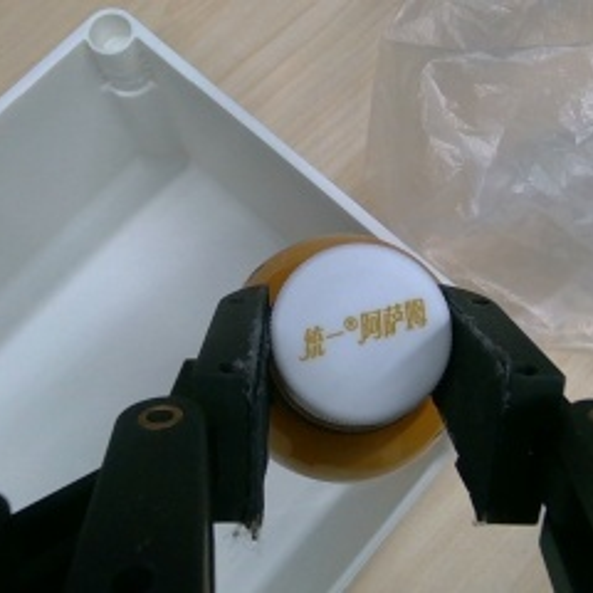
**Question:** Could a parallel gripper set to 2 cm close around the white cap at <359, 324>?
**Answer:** Nope.

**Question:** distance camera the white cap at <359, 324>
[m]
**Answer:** Roughly 0.092 m.

